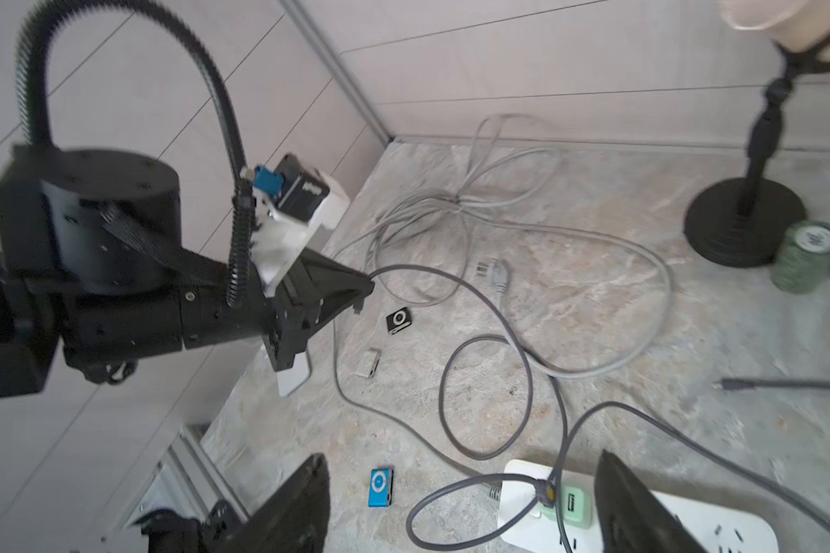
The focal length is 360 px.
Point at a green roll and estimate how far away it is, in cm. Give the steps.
Position in the image: (804, 258)
Edges: (794, 293), (818, 221)
Span in pixels = √((818 − 794)² + (293 − 221)²) = 76 px
Actual span ≈ 7.2 cm
Depth = focal length × actual span ÷ span in pixels = 360 × 7.2 ÷ 76 = 34.1 cm
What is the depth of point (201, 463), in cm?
63.9
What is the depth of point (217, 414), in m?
0.746
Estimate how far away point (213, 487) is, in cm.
60.0
